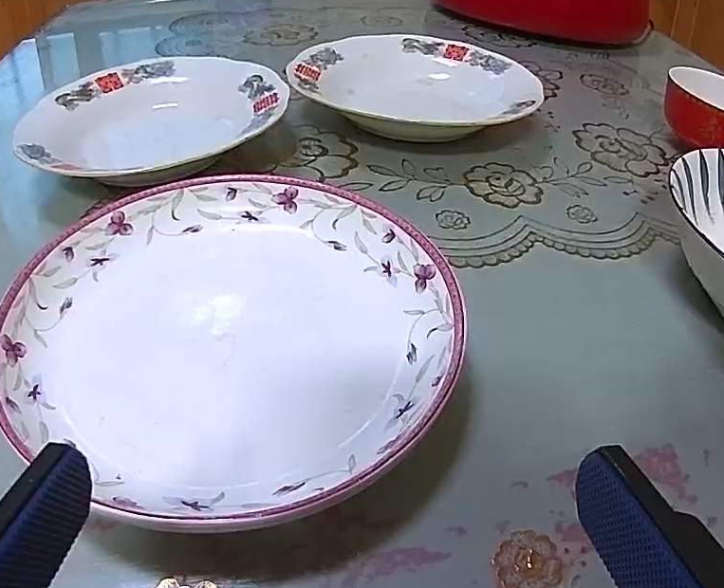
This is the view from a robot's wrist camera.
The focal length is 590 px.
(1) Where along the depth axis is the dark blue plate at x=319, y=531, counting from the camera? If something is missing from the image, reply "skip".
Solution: skip
(2) quick check: the pink-rimmed plate at x=229, y=345 or the spot at x=160, y=64 closer to cam? If something is missing from the image, reply "skip".
Solution: the pink-rimmed plate at x=229, y=345
(3) please estimate depth for the spot at x=212, y=245
Solution: roughly 307 millimeters
(4) Of the spot at x=521, y=17 and the spot at x=671, y=309, is the latter farther from the camera?
Solution: no
